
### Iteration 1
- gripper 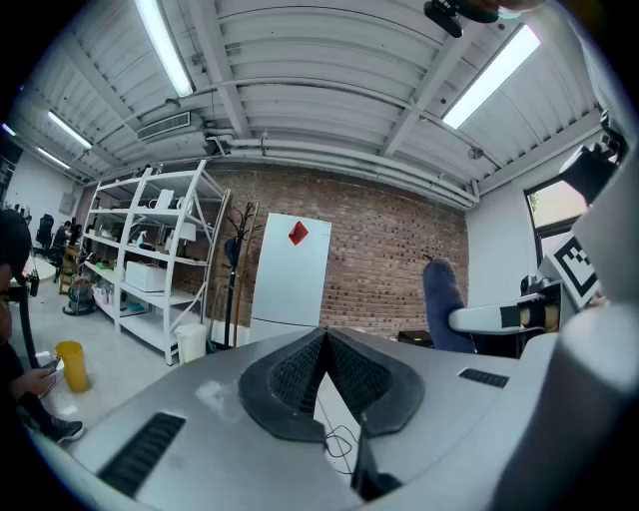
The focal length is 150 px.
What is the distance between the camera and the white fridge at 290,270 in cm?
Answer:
about 113 cm
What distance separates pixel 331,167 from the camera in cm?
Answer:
about 179 cm
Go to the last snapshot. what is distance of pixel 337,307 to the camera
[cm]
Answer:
about 173 cm
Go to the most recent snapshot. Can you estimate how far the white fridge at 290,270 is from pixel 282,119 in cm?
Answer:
about 188 cm

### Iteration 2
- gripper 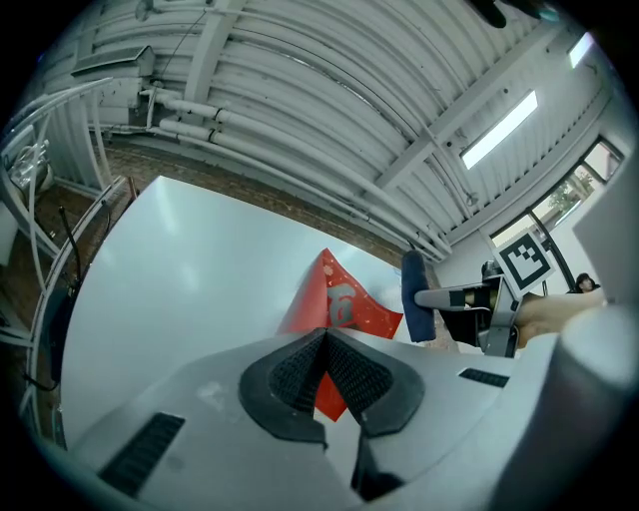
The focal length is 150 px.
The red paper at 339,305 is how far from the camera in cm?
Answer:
about 17 cm
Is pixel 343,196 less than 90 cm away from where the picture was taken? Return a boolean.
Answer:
false
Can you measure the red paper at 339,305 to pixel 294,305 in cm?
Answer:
about 6 cm
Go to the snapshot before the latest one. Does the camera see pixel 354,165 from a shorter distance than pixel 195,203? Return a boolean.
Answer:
false

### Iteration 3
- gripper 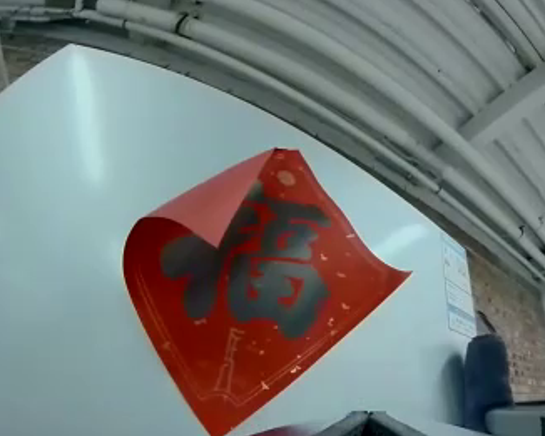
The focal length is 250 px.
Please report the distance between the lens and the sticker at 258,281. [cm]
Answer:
about 14 cm
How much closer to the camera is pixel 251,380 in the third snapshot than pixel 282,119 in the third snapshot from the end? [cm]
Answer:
138 cm
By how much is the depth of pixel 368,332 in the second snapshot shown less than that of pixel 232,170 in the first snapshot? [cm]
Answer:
165 cm
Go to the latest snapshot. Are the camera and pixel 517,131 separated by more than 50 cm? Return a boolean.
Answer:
true
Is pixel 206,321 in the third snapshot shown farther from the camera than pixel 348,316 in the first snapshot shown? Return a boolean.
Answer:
false
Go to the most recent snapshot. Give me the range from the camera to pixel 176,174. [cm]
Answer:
about 17 cm
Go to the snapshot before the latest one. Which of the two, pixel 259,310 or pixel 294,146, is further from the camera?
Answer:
pixel 294,146
